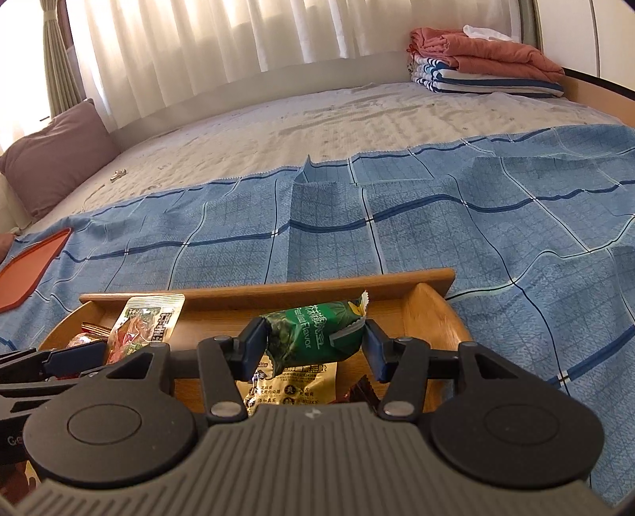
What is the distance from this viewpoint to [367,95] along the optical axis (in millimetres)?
946

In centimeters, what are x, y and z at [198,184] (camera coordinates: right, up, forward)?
(-22.2, 13.1, 52.7)

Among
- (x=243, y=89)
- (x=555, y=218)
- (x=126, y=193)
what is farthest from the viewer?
(x=243, y=89)

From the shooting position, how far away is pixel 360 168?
1.399 ft

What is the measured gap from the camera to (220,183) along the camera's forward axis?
0.48 meters

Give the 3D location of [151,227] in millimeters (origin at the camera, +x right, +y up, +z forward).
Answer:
(-227, 35, 366)

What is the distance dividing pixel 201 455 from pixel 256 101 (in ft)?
4.58

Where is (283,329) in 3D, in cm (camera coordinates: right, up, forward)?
(-1.4, -3.4, 13.0)

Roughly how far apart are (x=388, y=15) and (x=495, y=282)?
51.22 inches

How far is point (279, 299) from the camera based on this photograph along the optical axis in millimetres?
222

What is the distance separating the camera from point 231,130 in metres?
0.86

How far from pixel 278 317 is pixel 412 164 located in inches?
14.18

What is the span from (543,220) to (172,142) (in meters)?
1.16

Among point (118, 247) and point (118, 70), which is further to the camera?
point (118, 70)

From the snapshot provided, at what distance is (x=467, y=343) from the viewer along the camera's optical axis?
85 millimetres

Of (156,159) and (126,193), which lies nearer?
(126,193)

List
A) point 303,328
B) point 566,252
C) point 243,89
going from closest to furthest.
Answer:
point 303,328 → point 566,252 → point 243,89

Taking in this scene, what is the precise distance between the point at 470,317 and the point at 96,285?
418mm

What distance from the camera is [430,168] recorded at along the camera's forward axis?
39.3 cm

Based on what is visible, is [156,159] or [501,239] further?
[156,159]

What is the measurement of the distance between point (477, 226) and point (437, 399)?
0.19 meters

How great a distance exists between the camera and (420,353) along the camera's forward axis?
84 mm

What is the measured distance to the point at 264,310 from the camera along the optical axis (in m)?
0.23
